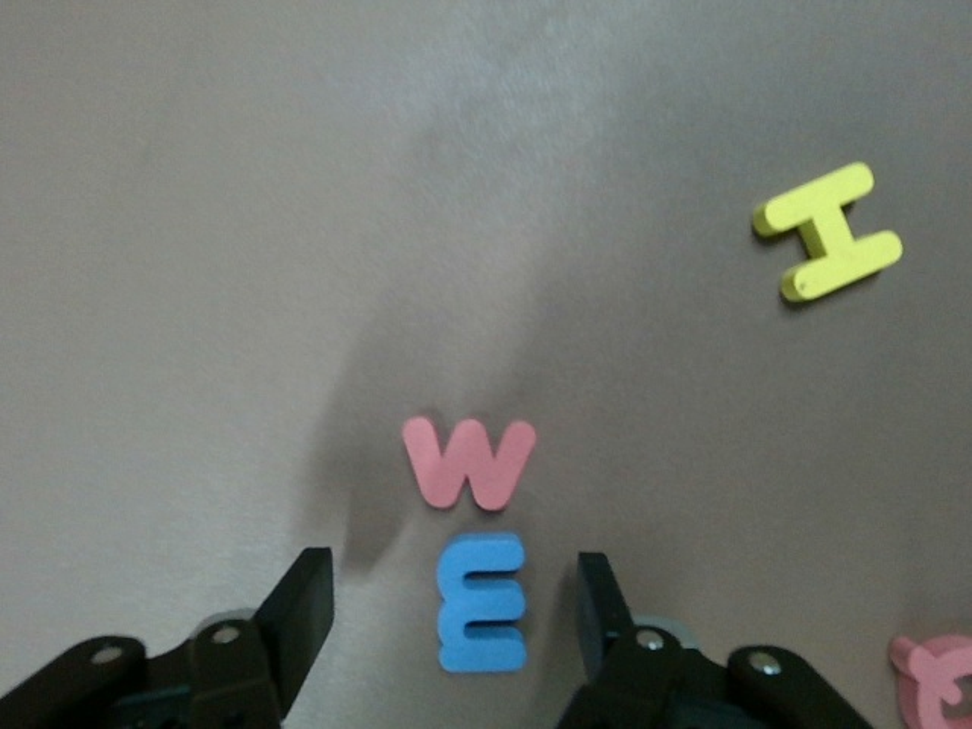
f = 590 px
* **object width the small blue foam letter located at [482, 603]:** 2.3 cm
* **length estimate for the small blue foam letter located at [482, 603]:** 3.8 cm
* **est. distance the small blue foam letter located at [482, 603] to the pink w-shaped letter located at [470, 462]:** 3.9 cm
